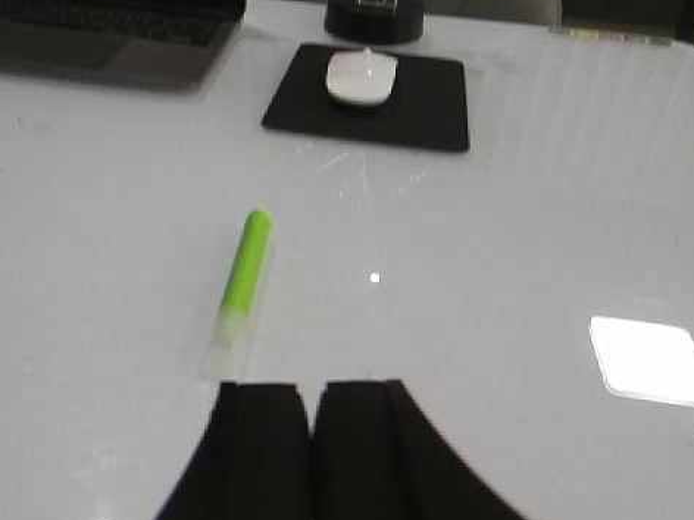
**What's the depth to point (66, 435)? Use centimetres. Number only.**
30.3

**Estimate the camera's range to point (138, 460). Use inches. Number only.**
11.7

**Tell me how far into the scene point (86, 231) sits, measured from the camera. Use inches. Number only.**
16.8

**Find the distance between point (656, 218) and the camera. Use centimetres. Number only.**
50.8

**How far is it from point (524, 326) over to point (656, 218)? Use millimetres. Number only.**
173

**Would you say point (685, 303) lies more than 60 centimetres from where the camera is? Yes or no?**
No

